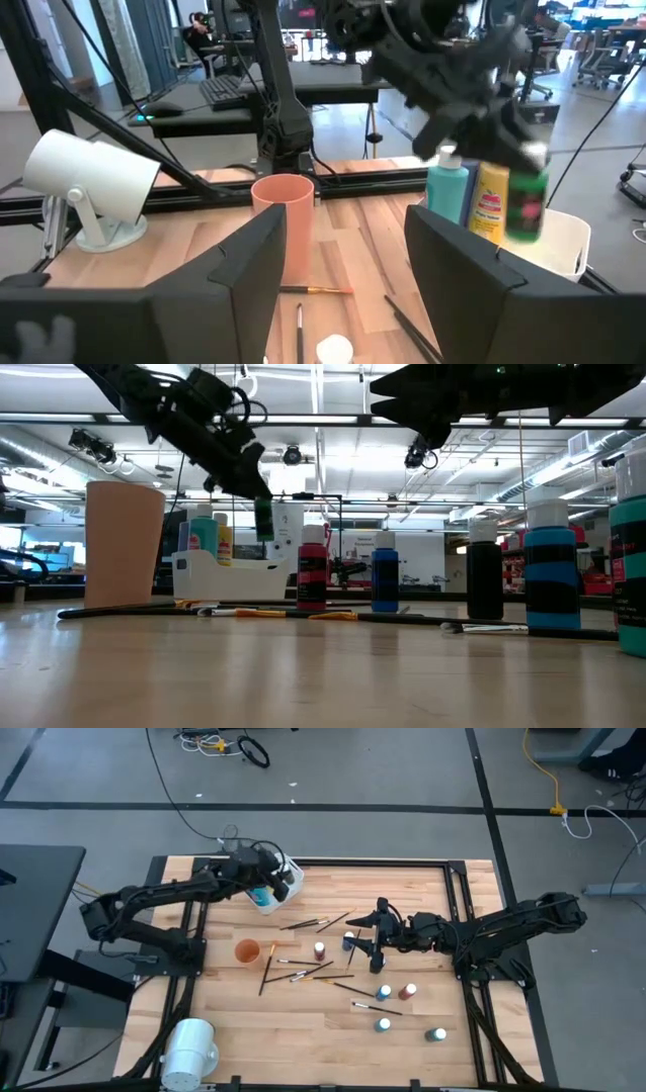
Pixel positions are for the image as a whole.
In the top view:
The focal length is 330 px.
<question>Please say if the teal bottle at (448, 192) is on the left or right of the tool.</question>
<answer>That's right.</answer>
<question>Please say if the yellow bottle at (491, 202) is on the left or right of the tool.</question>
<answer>That's right.</answer>
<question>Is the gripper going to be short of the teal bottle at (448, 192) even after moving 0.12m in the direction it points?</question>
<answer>Yep</answer>
